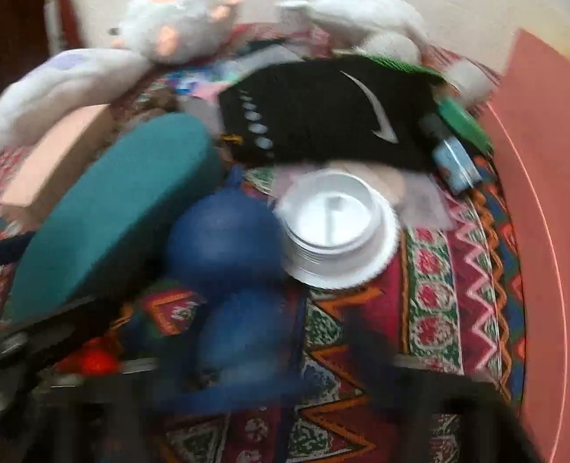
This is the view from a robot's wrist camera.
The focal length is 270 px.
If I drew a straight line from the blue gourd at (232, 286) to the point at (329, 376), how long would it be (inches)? 2.2 in.
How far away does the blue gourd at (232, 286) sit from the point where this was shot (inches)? 4.0 in.
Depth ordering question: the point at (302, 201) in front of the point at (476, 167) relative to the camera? Yes.
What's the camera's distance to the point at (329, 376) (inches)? 4.1 in.
